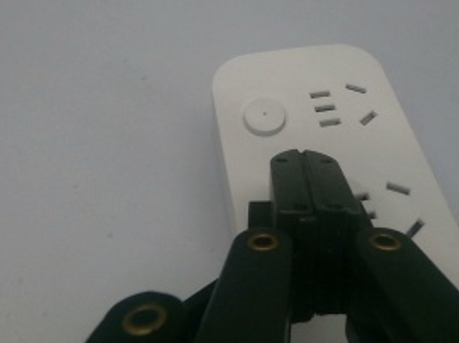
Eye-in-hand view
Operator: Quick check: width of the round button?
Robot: 1.4 centimetres
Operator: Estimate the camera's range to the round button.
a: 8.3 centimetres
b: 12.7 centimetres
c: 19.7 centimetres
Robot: b
